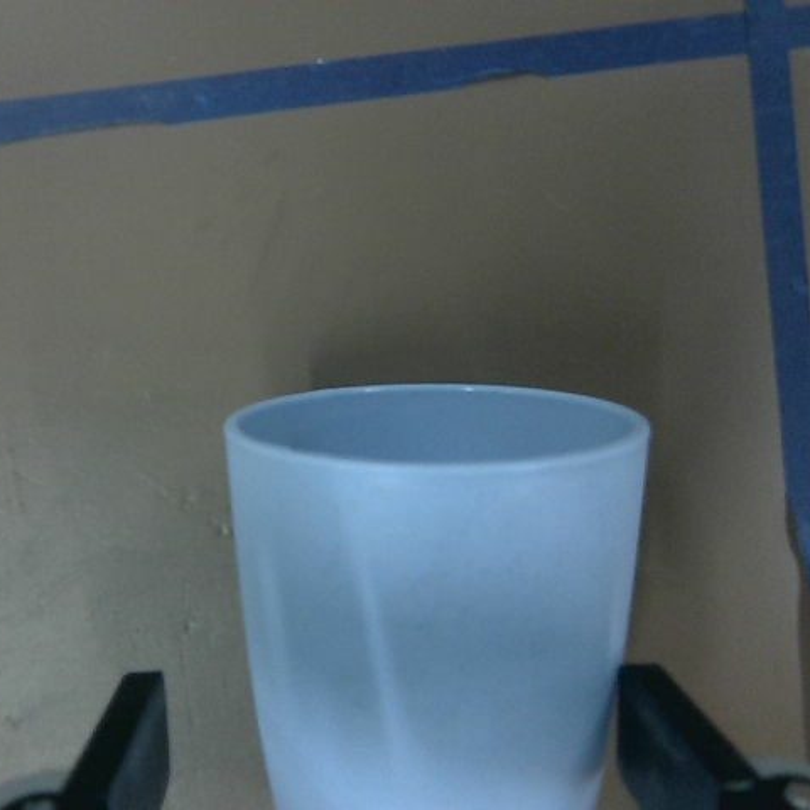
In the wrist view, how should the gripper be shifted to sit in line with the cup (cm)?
0.5 cm right and 4.0 cm up, then it's aligned.

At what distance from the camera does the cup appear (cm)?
That's 12.5 cm.

